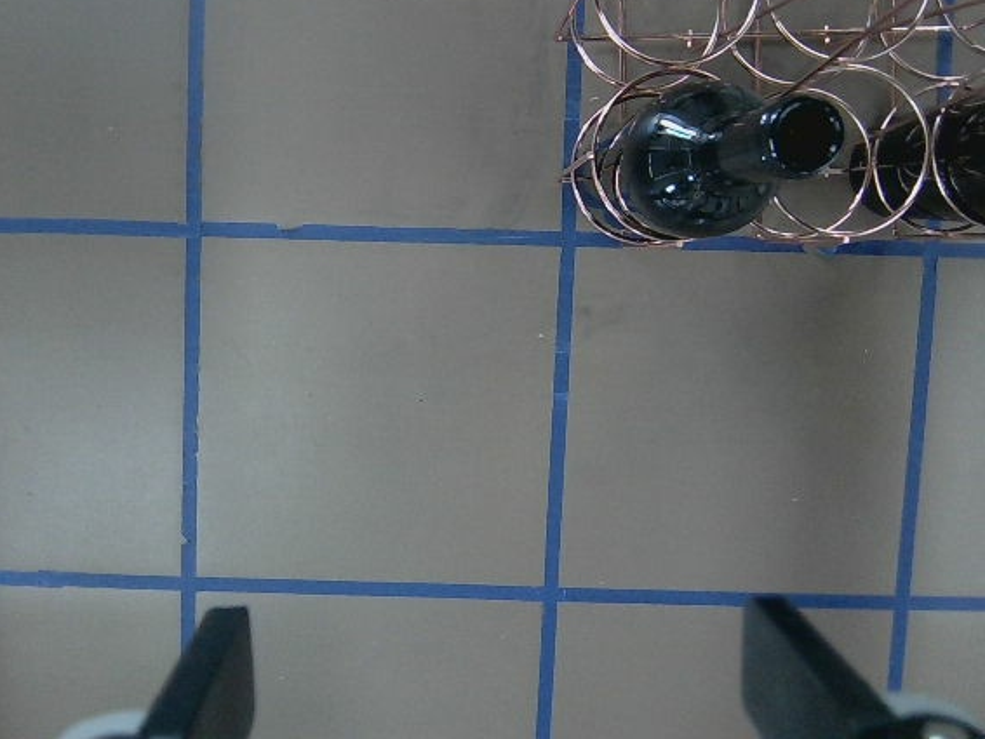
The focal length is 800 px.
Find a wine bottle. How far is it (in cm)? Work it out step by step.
Location: (709, 152)
Endpoints: (731, 86), (731, 232)
Apparent size = 232 - 86 = 146 px
Actual size ≈ 6.4 cm
Depth = focal length · actual size / apparent size = 800 · 6.4 / 146 = 35.1 cm
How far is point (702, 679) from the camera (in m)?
0.55
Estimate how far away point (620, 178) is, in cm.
38.3
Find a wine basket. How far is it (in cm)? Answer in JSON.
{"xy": [848, 4], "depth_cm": 51.1}
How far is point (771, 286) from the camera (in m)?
0.53
